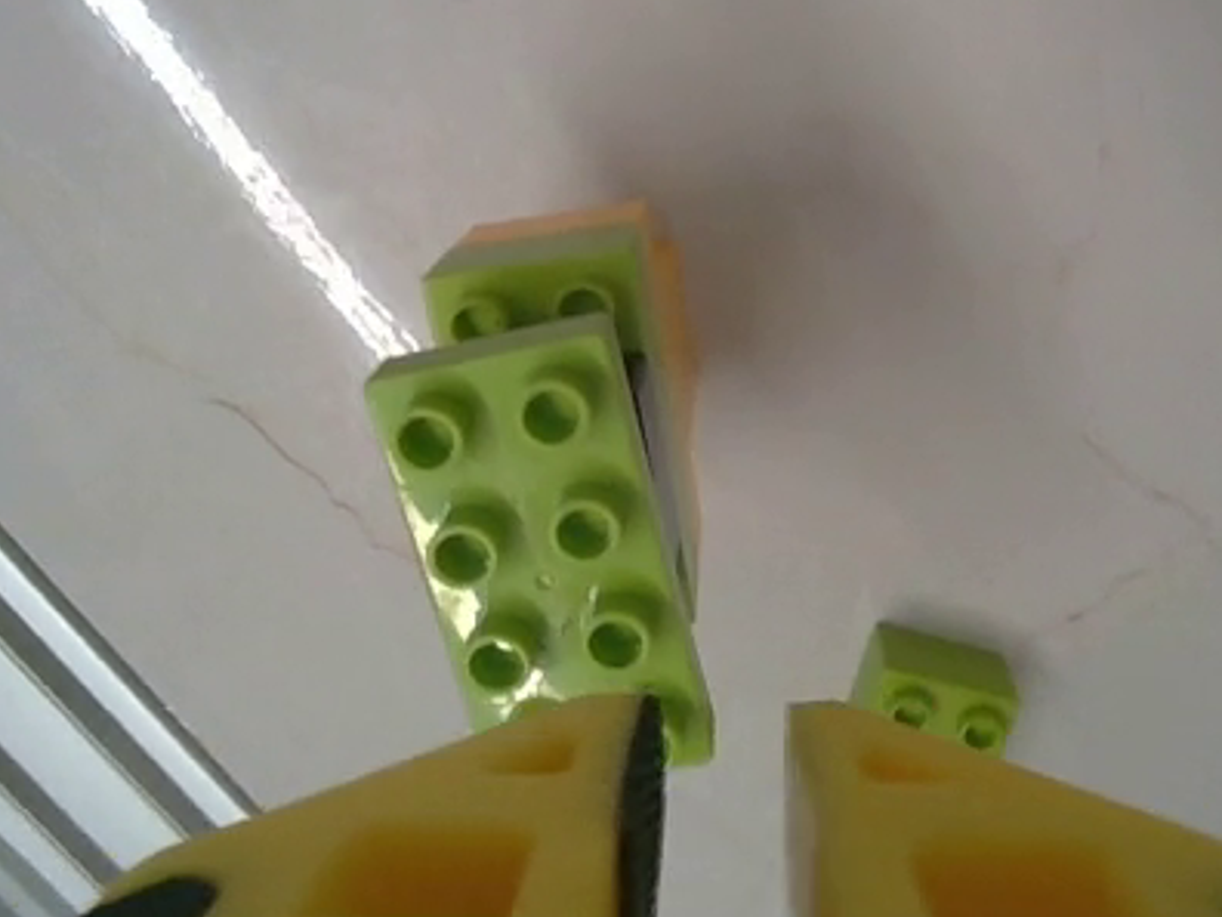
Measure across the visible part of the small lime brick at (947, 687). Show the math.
True span: about 3.4 cm
Opposite edges: (865, 658), (1016, 712)
Span in pixels = sqrt((1016 - 865)^2 + (712 - 658)^2) = 160 px
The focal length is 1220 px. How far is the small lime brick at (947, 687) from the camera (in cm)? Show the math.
Depth = focal length * true span / span in pixels = 1220 * 3.4 / 160 = 25.9 cm
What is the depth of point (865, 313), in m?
0.260
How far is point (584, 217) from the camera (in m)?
0.213
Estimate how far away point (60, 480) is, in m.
0.278
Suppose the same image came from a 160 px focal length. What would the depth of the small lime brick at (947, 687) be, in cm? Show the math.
Depth = focal length * true span / span in pixels = 160 * 3.4 / 160 = 3.4 cm
